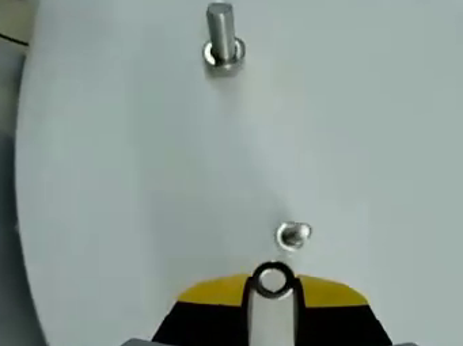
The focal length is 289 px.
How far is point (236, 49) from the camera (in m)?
0.231
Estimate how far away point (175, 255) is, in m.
0.191
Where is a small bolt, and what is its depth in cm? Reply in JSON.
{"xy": [292, 235], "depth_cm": 19.8}
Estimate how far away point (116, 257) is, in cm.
18.8
